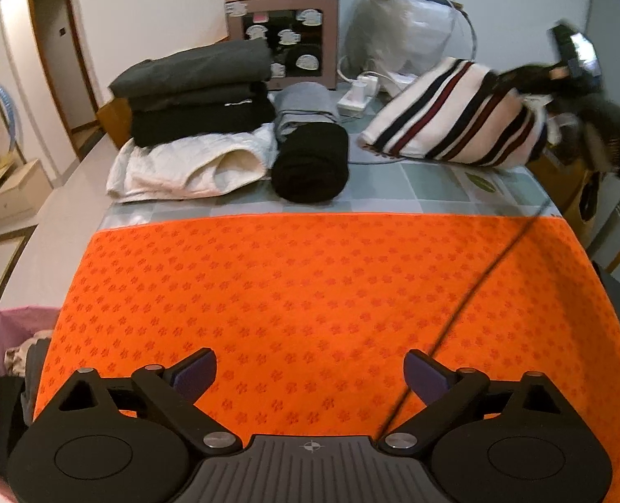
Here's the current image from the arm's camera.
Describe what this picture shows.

A black gripper faces a table with an orange paw-print cloth, with folded and rolled fabrics at the back and a second dark device near a striped bundle on the right.

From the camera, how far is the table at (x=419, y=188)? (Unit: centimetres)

Approx. 45.1 centimetres

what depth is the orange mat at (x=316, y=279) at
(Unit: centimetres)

Approx. 33.7 centimetres

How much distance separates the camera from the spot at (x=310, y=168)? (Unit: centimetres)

Approx. 38.3 centimetres

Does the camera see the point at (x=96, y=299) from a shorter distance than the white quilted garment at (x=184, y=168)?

Yep

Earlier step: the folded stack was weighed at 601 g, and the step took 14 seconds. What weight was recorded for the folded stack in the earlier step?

601 g

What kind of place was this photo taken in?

It was taken indoors, in a room with a table and a light-coloured floor.

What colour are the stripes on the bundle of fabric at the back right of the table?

The stripes are black, dark red and white.

